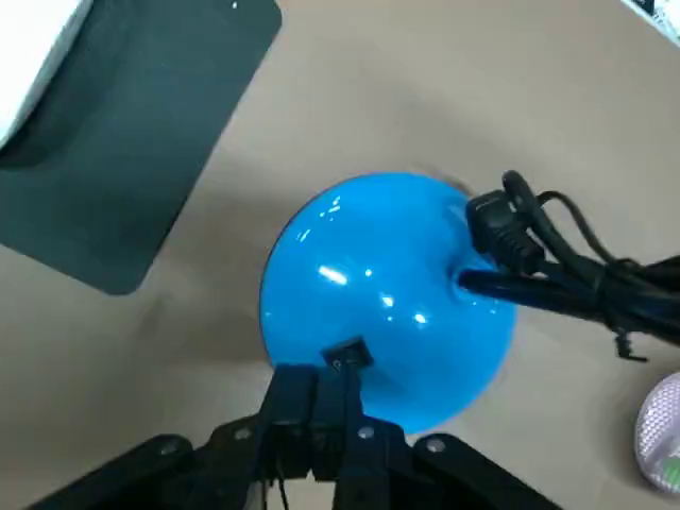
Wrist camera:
So which is further, the small dark switch near (347, 354) or the lamp near (383, 281)?
Answer: The lamp is further.
Estimate the camera's range to point (107, 342). A rough figure will do.
Answer: Close to 194 millimeters.
What's the range from the camera to point (423, 220)? A rough figure will do.
Answer: 209 millimeters or so.
